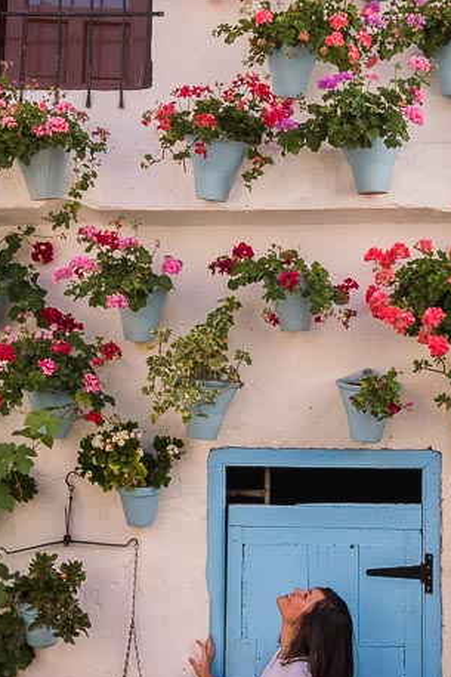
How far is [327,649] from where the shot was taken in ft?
13.5

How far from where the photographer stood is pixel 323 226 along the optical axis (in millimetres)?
4918

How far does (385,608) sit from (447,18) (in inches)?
101

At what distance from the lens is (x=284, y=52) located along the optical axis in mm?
4635

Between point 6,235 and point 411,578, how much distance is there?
2.40 metres

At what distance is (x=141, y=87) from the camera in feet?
16.6

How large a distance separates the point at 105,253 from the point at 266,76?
3.62ft

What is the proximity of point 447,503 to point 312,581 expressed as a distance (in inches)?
27.3

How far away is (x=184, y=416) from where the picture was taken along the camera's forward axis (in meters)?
4.54

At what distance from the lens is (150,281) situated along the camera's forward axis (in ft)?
15.1

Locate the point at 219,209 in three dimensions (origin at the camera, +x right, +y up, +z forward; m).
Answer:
(-0.02, 0.57, 4.72)

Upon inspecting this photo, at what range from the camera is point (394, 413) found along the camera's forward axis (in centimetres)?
456

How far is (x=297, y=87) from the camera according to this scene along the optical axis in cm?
472

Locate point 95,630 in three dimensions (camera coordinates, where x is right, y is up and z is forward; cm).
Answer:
(-57, -129, 472)

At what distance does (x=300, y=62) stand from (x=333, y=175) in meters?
0.50

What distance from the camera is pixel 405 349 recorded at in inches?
189

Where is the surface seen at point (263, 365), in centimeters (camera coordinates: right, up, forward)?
(18, -12, 484)

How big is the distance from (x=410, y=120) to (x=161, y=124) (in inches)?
41.8
